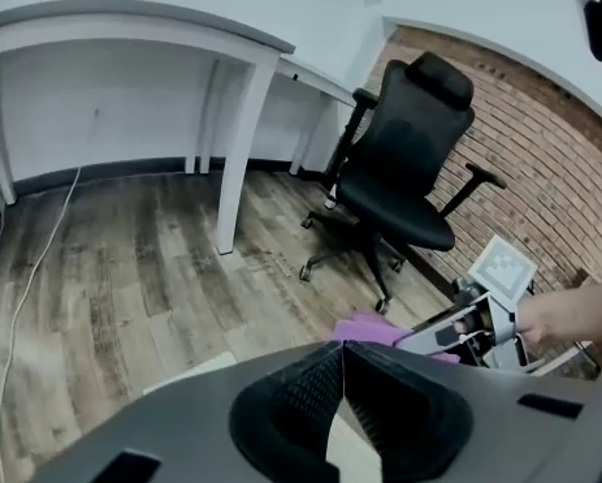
From the camera, how far is the spot at pixel (492, 142) (centimeters)?
69.1 cm

distance the spot at pixel (473, 134) and the black office chair at pixel (401, 175)
Use centimeters.
53.9 cm

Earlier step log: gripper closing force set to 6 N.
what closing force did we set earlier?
It was set to 6 N.

the depth at the black office chair at pixel (401, 175) (centimeters)?
85.9 cm

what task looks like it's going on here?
Handling something pink with hand-held grippers

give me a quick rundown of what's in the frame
A wrist-style view of dark gripper jaws up front, a hand holding a second gripper with a square marker near something pink, and a black office chair and white desks on a wood-look floor by a brick wall.

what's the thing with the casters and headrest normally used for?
It's for sitting on, usually while working at a desk.

Length of the straight line joining the spot at pixel (367, 332) and the spot at pixel (367, 70) (centimeters)?
168.9 cm

